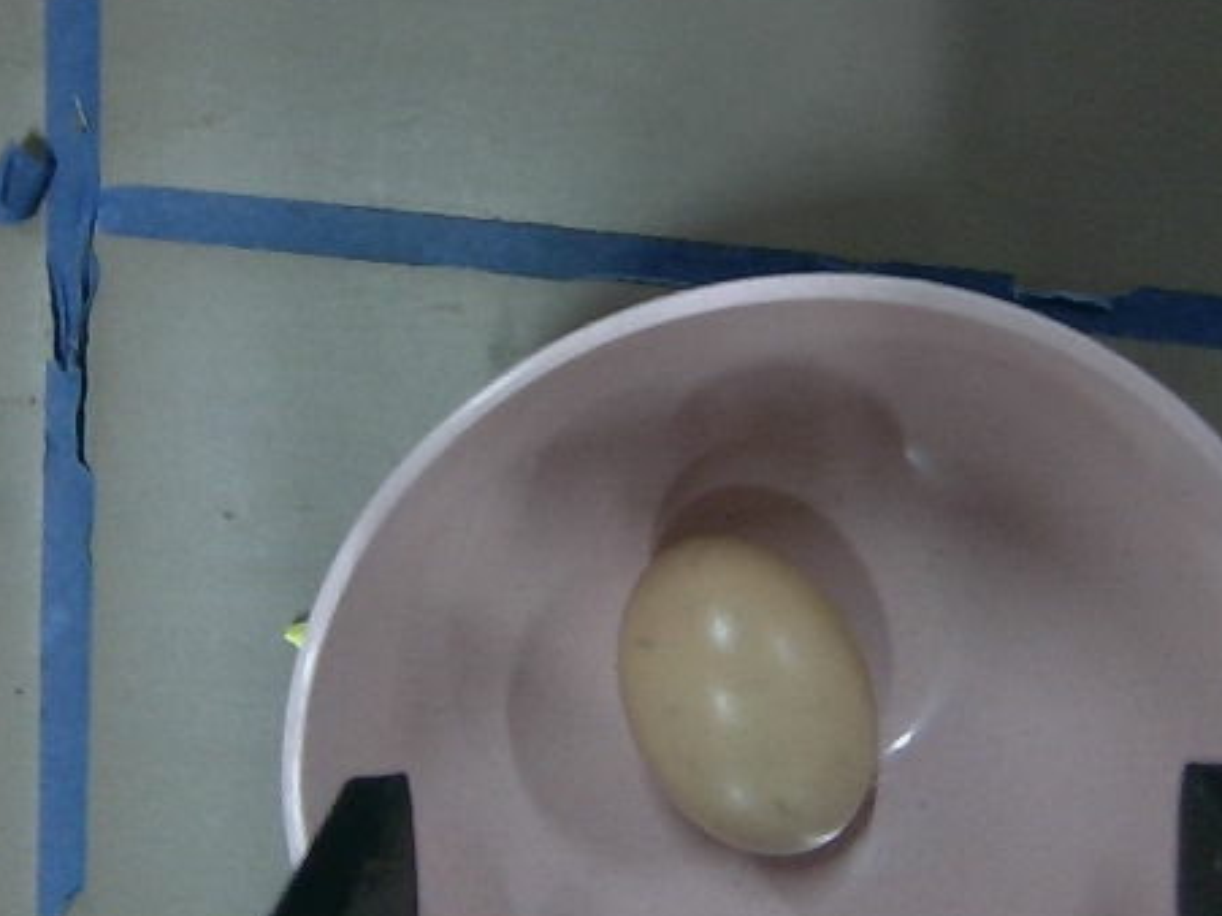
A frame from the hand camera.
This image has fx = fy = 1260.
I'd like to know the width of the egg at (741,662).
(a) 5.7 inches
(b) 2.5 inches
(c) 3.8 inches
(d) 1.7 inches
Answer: d
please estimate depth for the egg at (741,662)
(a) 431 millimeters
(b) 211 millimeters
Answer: b
